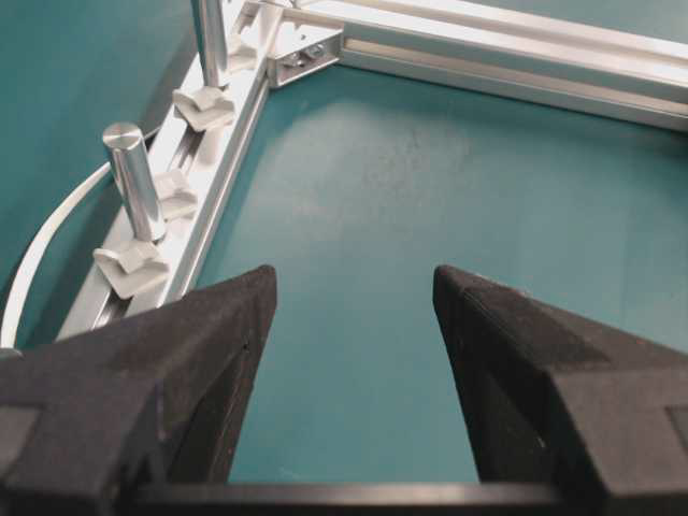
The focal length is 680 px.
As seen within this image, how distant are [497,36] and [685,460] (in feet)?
0.949

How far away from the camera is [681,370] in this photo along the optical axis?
0.082 meters

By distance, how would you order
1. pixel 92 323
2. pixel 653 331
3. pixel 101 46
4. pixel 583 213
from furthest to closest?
pixel 101 46 → pixel 583 213 → pixel 653 331 → pixel 92 323

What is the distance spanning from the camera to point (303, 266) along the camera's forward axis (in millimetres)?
283

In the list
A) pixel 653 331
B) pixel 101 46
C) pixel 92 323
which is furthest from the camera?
pixel 101 46

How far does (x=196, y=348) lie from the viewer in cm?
10.2

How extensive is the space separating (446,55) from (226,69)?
11.1 centimetres

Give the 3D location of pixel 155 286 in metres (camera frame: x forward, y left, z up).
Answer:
(0.243, 0.063, -0.012)

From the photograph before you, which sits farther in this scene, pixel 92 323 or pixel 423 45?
pixel 423 45

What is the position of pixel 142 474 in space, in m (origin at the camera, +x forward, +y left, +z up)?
(0.083, 0.023, -0.027)

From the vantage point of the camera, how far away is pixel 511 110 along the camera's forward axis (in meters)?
0.340

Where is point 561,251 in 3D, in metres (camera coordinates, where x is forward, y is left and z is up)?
(0.296, -0.100, 0.001)

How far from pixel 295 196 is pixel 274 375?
85mm

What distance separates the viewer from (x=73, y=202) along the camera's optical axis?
0.290 metres

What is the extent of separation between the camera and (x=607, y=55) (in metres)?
0.325

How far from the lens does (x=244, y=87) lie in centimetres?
29.7

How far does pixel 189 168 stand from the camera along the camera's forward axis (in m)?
0.272

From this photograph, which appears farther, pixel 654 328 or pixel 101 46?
pixel 101 46

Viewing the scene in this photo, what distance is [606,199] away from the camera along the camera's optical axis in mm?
313

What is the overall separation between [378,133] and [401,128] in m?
0.012

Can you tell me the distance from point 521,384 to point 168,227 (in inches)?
7.09

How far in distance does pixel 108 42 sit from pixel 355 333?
0.201 metres

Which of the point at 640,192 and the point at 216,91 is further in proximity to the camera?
the point at 640,192
